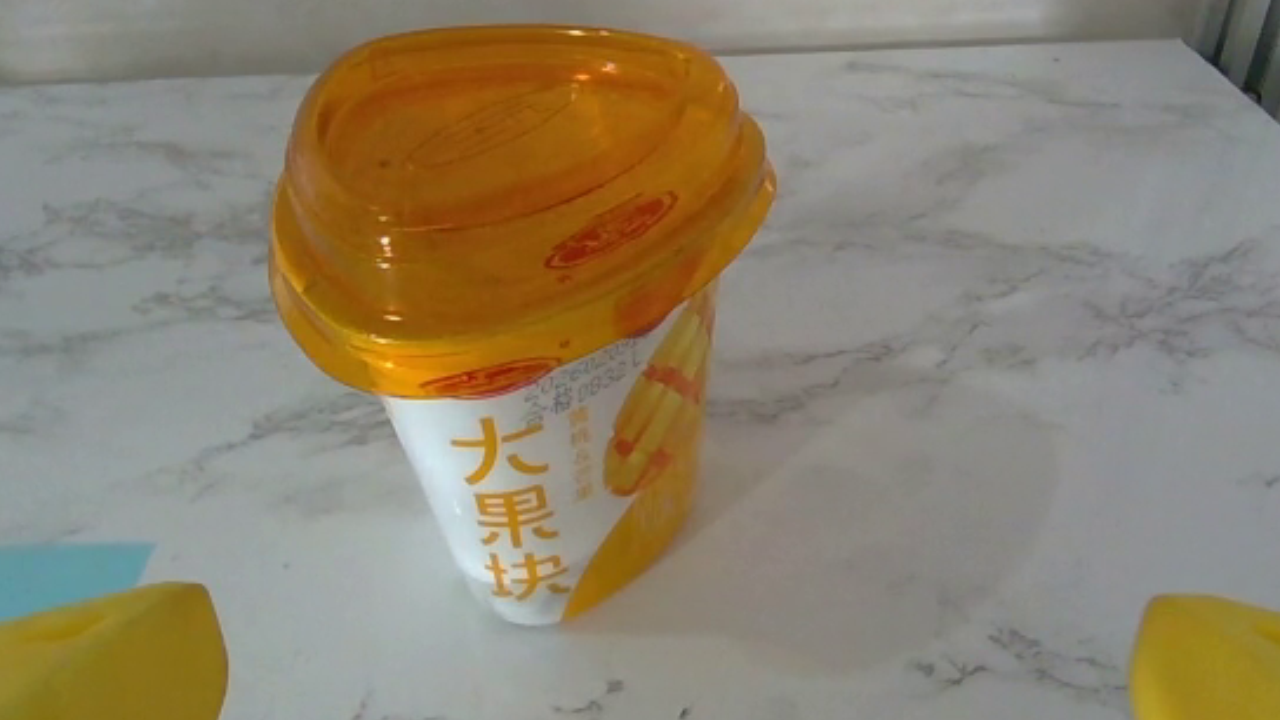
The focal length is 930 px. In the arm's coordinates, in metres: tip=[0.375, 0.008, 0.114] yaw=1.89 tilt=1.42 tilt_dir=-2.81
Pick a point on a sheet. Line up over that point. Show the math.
Sheet: pixel (15, 584)
Spot straight below the gripper: below the picture
Error right in the picture ≈ -0.169 m
Error up in the picture ≈ 0.087 m
Picture right, in the arm's axes = (cos(yaw), sin(yaw)) = (cos(1.89), sin(1.89)) = (-0.314, 0.949)
Picture up, in the arm's axes = (-sin(yaw), cos(yaw)) = (-0.949, -0.314)
Move = error right * picture right + error up * picture up = -0.169 * (-0.314, 0.949) + 0.087 * (-0.949, -0.314) = (-0.029, -0.188) m
New position = tip + move = (0.375, 0.008) + (-0.029, -0.188) = (0.346, -0.180) m
Distance to move = sqrt((-0.029)^2 + (-0.188)^2) = 0.190 m
Lined up before the move (within 0.02 m)? 0.190 >= 0.02, so no
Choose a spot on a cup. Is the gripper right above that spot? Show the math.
Cup: pixel (521, 309)
Spot straight below the gripper: below the picture
Error right in the picture ≈ -0.025 m
Error up in the picture ≈ 0.060 m
Picture right, in the arm's axes = (cos(yaw), sin(yaw)) = (cos(1.89), sin(1.89)) = (-0.314, 0.949)
Picture up, in the arm's axes = (-sin(yaw), cos(yaw)) = (-0.949, -0.314)
Move = error right * picture right + error up * picture up = -0.025 * (-0.314, 0.949) + 0.060 * (-0.949, -0.314) = (-0.049, -0.043) m
New position = tip + move = (0.375, 0.008) + (-0.049, -0.043) = (0.326, -0.035) m
Distance to move = sqrt((-0.049)^2 + (-0.043)^2) = 0.065 m
Lined up (within 0.02 m)? 0.065 >= 0.02, so no
